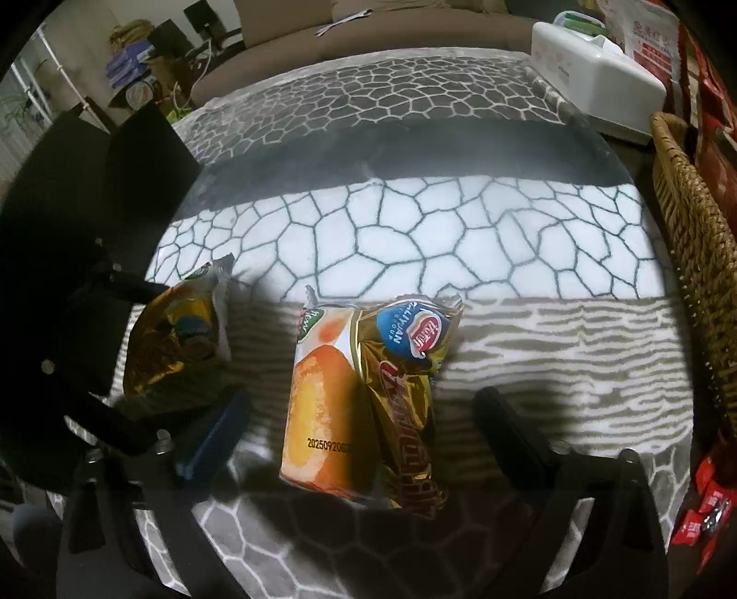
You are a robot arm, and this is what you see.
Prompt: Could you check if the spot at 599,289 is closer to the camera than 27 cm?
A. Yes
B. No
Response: A

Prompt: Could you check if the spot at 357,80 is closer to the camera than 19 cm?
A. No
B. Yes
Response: A

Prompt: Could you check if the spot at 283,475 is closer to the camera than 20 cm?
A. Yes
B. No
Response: A

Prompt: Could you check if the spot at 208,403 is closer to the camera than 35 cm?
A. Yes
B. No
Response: A

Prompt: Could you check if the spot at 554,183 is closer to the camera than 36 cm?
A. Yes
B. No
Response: A

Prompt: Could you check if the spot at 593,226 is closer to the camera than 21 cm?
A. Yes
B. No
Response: A

